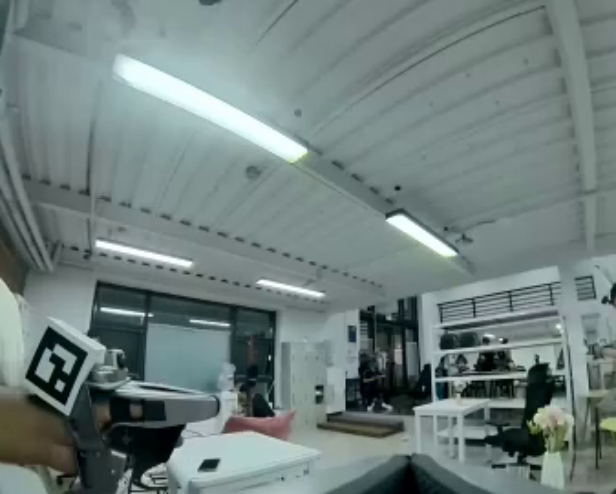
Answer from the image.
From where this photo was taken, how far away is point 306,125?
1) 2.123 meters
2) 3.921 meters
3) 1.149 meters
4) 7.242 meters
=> 1) 2.123 meters
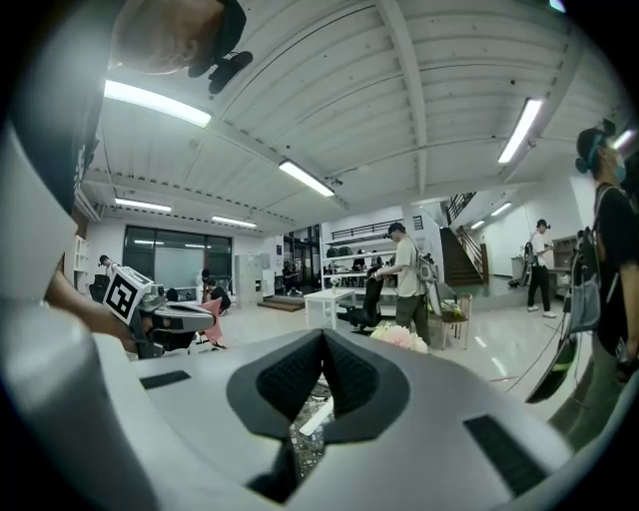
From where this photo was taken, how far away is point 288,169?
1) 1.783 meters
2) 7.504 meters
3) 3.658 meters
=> 1) 1.783 meters
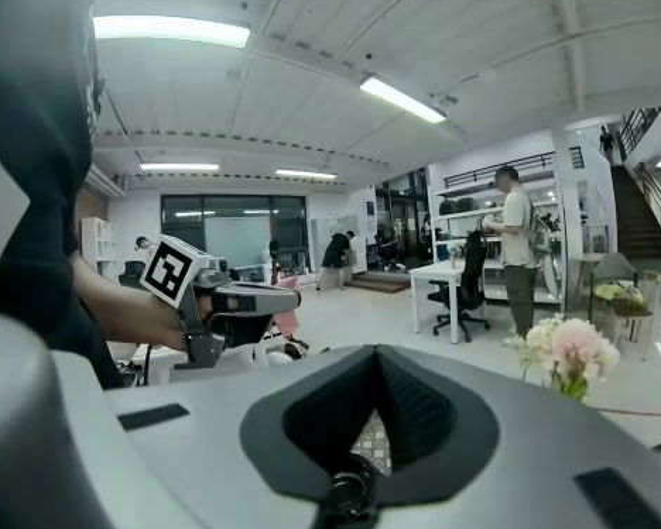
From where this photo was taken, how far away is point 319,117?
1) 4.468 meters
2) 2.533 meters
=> 2) 2.533 meters
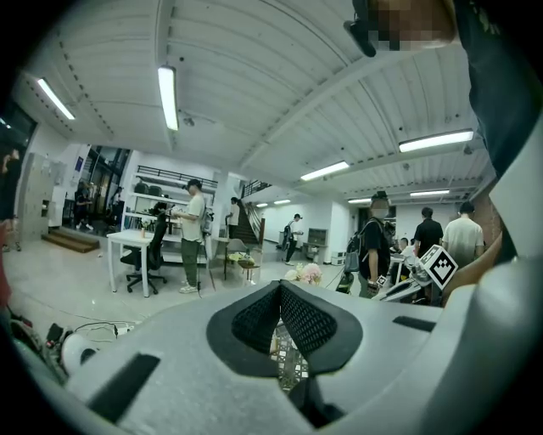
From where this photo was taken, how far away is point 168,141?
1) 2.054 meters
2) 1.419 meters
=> 1) 2.054 meters
